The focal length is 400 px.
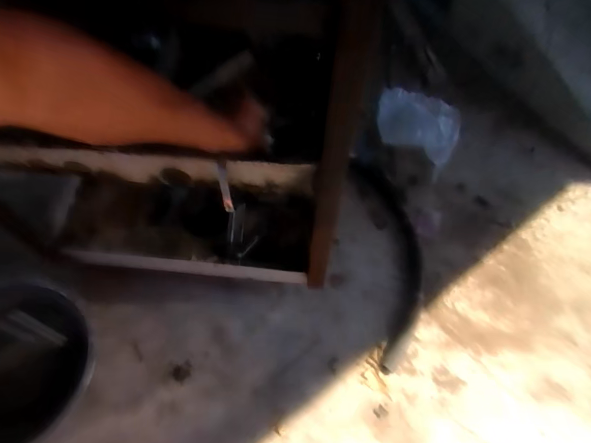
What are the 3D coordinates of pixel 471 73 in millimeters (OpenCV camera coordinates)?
(673, -565, 1531)

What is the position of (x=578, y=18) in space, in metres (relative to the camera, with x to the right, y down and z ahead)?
(0.959, -0.688, 1.357)

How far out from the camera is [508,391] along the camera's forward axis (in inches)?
36.14

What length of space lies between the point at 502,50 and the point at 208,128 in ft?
4.60

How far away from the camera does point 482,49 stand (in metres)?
1.48

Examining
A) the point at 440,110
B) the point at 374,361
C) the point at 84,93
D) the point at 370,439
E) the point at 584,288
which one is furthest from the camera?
the point at 440,110

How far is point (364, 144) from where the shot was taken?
1.24m

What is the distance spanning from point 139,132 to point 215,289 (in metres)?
0.64

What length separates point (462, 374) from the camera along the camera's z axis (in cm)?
92.5

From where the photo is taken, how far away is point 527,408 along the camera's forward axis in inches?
35.41

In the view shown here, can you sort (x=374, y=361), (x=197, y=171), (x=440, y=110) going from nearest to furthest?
(x=197, y=171), (x=374, y=361), (x=440, y=110)

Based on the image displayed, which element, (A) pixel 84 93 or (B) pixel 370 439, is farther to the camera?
(B) pixel 370 439

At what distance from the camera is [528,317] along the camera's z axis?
3.334 feet

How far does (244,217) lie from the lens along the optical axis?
0.97 metres

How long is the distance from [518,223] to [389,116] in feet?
1.61

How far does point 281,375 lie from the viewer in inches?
35.31

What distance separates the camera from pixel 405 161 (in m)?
1.23

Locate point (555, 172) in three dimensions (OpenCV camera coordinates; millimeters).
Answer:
(815, -152, 1255)

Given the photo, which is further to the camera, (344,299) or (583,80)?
(583,80)

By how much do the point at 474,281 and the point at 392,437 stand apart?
0.45 meters

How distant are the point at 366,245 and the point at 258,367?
418mm

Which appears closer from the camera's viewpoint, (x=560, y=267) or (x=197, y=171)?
(x=197, y=171)

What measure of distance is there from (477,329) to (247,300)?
57.1cm
